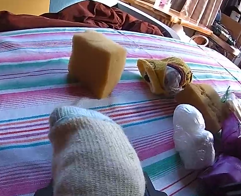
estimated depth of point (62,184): 6.9 cm
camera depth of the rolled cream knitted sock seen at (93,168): 7.4 cm
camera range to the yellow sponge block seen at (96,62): 18.3 cm
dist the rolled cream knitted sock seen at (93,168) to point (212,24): 189.8 cm
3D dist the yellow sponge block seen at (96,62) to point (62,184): 13.7 cm
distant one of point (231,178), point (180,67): point (180,67)
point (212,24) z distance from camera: 150.9 cm
